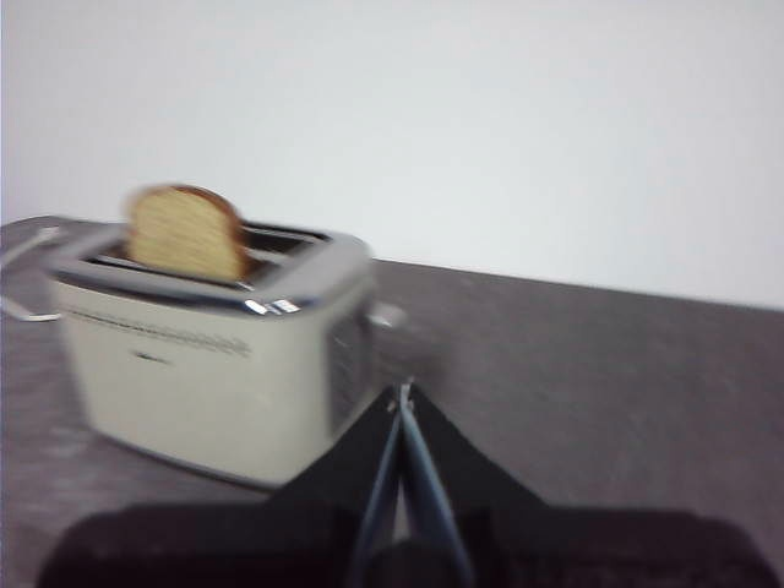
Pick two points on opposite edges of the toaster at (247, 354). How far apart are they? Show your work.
Physical size ≈ 24.9 cm
Edges: (71, 359), (374, 352)
Apparent size = √((374 − 71)² + (359 − 352)²) = 303 px
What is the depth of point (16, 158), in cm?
104.3
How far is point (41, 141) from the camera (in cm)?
100.6
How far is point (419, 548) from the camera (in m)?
0.103
